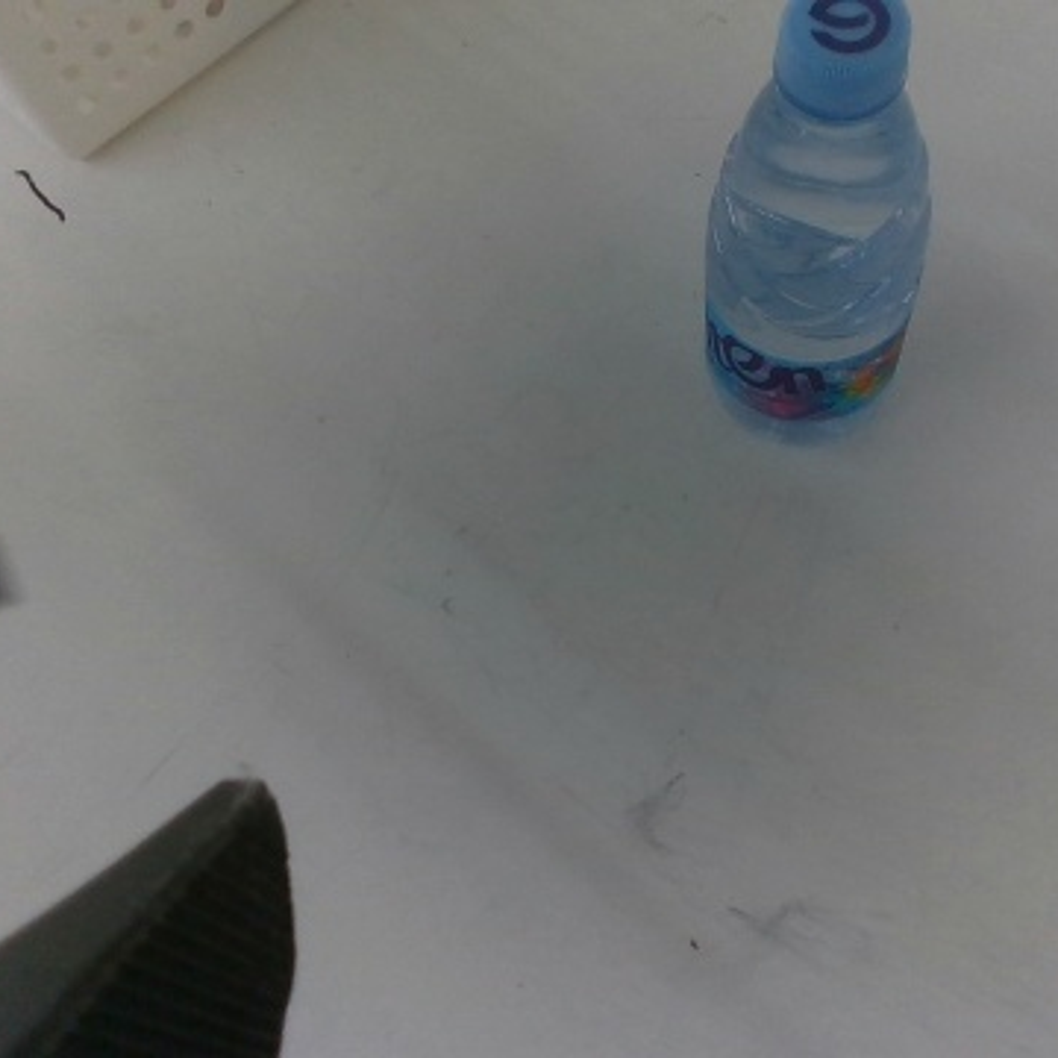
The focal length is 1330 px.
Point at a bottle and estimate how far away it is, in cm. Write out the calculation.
Pixel: (815, 218)
Endpoints: (709, 213), (930, 213)
Size in the image = 930 − 709 = 221 px
Real size ≈ 5.8 cm
Distance = focal length × real size / size in the image = 1330 × 5.8 / 221 = 34.9 cm
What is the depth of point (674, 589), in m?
0.424
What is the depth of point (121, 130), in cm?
50.8
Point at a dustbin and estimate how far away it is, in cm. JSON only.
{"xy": [148, 60], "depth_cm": 49.3}
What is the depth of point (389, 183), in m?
0.492
